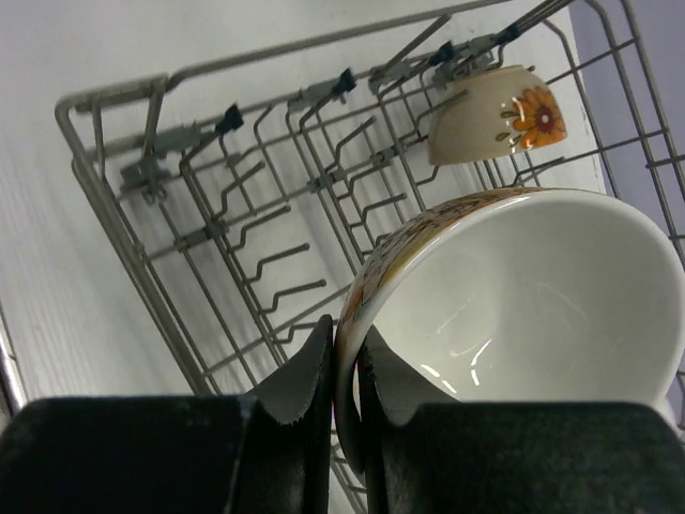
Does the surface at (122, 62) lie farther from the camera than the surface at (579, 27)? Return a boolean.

false

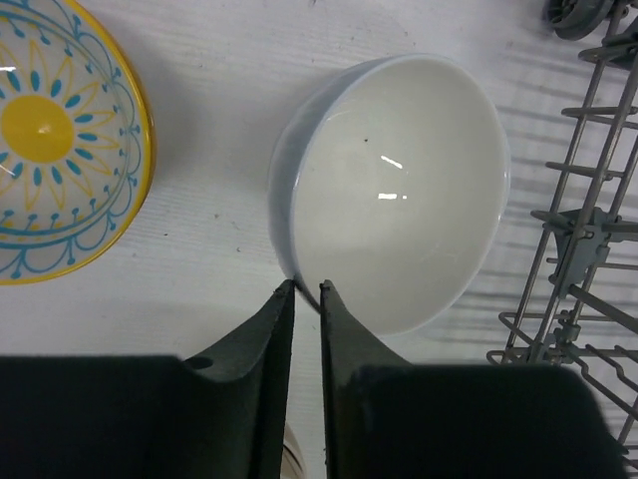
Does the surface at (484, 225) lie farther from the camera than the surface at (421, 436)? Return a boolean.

true

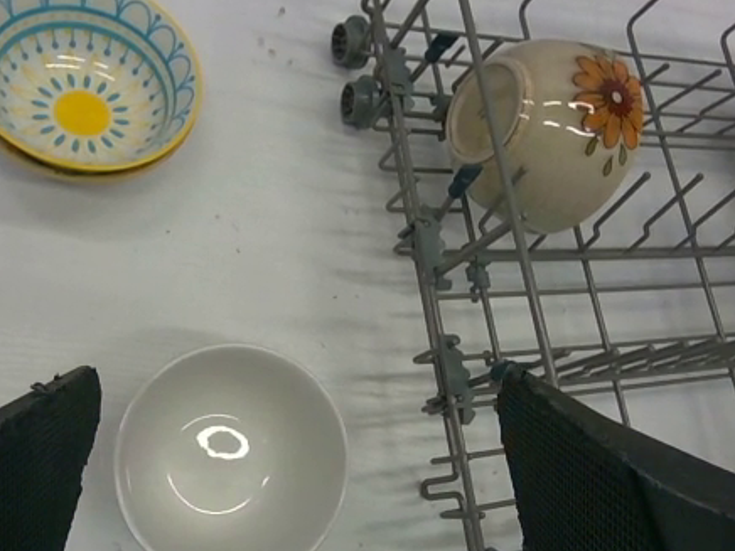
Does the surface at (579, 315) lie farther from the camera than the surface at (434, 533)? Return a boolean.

true

